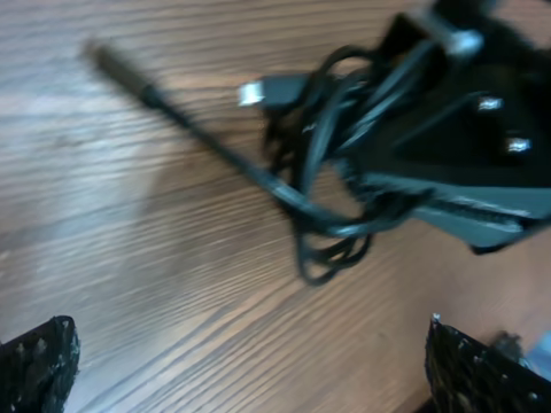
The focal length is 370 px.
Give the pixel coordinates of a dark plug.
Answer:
[108,63]

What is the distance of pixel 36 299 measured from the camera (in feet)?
0.656

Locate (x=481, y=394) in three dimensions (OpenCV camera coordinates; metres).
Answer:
(0.041, 0.037, 0.075)

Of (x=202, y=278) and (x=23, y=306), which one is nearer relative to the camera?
(x=23, y=306)

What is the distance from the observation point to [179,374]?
250mm

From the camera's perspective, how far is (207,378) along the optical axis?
0.858 feet

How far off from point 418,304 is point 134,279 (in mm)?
300

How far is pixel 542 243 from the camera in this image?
57.6cm

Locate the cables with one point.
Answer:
(311, 160)

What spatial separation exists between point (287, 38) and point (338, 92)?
0.578ft

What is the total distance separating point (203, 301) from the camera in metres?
0.259

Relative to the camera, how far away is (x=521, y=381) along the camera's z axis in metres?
0.067

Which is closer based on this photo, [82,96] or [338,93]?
[338,93]

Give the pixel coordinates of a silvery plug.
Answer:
(256, 93)

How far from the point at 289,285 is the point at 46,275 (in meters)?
0.174

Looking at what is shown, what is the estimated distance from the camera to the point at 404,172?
0.141m

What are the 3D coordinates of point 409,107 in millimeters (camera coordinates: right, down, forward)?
(55, -41, 156)

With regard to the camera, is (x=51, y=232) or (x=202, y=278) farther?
(x=202, y=278)

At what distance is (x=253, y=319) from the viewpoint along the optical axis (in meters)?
0.283

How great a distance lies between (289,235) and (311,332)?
87 mm
